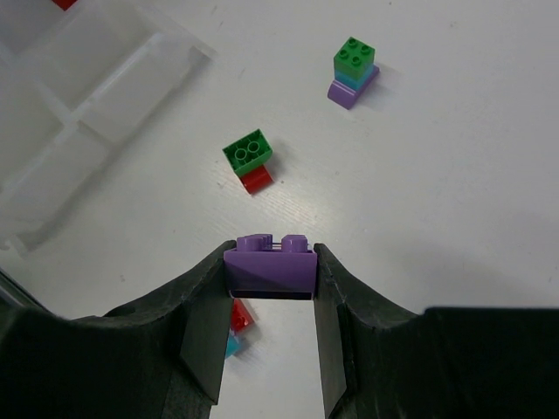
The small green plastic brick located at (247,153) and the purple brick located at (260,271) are 26.8 cm apart.
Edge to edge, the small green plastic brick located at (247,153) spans 4.8 cm.
